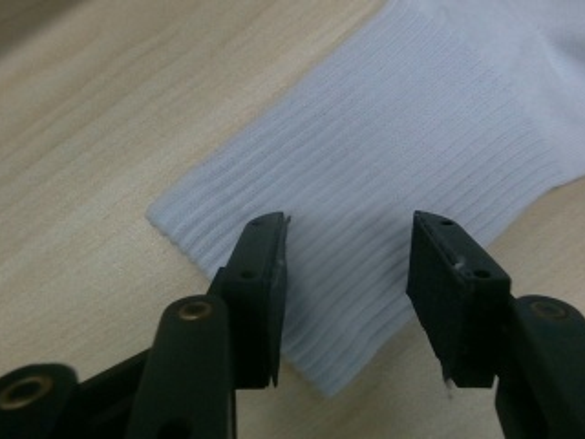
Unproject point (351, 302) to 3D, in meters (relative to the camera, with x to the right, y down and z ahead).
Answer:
(0.018, 0.024, 0.115)

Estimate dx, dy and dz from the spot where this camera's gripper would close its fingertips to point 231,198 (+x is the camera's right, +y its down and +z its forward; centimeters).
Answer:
(-3.3, -1.4, 0.3)

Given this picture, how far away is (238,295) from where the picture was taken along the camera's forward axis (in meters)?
0.07

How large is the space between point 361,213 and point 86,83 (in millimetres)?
88

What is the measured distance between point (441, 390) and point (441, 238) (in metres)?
0.06

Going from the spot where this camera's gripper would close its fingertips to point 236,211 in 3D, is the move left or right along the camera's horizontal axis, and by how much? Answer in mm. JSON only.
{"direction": "left", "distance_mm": 31}

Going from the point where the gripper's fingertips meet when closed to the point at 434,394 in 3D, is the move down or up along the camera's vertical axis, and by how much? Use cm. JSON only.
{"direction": "down", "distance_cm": 4.5}

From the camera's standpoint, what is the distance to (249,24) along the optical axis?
118mm

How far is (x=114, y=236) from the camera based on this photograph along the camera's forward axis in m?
0.12

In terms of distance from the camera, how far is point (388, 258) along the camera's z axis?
116 millimetres

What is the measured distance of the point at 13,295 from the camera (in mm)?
116

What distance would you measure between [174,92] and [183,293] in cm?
5.9

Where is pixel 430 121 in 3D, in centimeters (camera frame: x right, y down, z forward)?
(4.1, -2.9, 11.7)

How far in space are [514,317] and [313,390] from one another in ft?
0.23

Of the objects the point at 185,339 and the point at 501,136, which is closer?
the point at 185,339

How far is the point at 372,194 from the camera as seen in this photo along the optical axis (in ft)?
0.38

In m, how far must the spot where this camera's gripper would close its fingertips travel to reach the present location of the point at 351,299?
0.02

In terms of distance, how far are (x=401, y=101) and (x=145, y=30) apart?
0.08 meters

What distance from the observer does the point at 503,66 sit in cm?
11.7

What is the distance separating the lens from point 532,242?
0.12 meters

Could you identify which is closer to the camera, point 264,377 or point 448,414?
point 264,377

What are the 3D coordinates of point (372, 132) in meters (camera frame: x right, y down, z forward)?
(0.024, -0.026, 0.117)

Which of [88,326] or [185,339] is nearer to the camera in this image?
[185,339]

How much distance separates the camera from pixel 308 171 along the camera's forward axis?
0.12 meters

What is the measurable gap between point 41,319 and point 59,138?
0.05 m
